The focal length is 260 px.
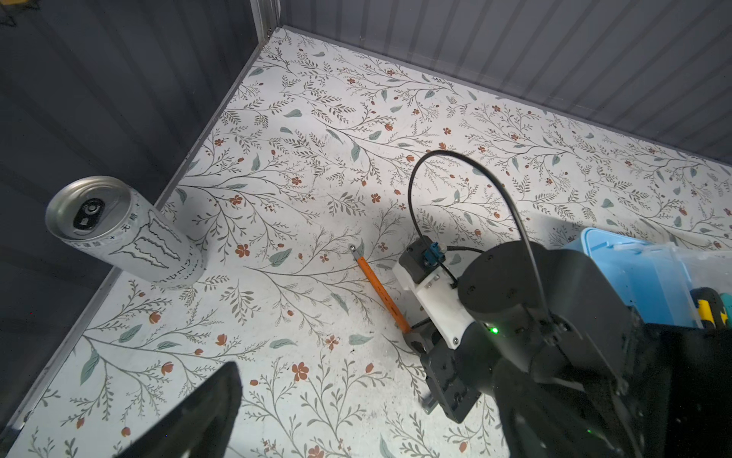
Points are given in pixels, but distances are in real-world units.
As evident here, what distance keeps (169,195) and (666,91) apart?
3.125ft

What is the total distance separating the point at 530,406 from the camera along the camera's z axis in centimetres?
7.4

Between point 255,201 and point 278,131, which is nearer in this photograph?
point 255,201

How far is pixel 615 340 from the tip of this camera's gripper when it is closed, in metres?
0.135

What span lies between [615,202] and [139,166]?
808 mm

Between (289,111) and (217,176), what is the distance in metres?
0.167

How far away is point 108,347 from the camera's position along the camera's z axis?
0.929 feet

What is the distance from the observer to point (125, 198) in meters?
0.205

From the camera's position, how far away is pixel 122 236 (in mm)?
202

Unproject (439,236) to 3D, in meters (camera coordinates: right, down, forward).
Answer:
(0.116, 0.010, 0.405)

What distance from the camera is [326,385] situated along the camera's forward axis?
29.8cm

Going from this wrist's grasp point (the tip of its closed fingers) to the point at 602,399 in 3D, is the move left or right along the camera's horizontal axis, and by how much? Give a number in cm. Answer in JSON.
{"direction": "right", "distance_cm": 12.2}

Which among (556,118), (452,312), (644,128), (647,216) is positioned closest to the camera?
(452,312)

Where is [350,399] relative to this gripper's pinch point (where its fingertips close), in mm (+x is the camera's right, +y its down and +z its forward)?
(-17, 132, 202)

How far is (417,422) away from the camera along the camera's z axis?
0.297m

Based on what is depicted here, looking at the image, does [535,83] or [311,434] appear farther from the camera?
[535,83]

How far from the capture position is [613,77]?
0.535 meters

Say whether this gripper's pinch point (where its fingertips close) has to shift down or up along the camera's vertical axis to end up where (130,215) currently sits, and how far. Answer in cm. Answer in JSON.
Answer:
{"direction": "up", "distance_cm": 6.1}

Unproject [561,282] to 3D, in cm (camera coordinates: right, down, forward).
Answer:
(9.8, 2.5, 12.9)

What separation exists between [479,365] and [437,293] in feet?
0.204

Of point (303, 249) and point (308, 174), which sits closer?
point (303, 249)

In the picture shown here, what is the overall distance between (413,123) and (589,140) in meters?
0.400

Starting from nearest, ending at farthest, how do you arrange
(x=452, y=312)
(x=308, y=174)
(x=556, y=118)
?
(x=452, y=312), (x=308, y=174), (x=556, y=118)

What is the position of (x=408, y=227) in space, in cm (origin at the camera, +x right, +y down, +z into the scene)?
(6.5, -0.2, 40.2)

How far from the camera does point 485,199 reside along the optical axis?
448mm

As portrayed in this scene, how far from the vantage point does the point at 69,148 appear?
272 millimetres

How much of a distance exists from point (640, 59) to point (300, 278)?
0.743 meters
